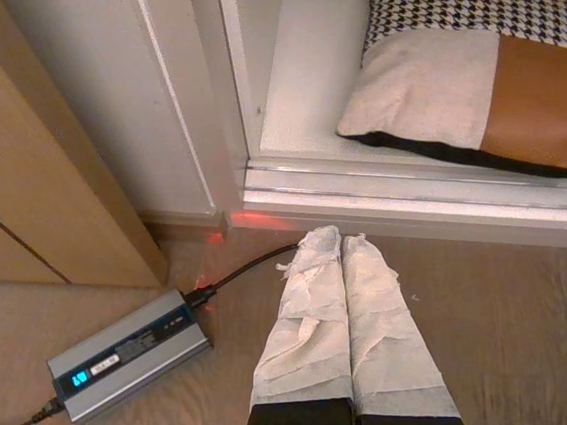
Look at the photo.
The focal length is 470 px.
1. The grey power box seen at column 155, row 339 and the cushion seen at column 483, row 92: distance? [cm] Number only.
58.8
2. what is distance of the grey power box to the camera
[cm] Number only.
67.1
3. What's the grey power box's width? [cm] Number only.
10.3
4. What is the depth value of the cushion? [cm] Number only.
66.0
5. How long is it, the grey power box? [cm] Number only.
21.0
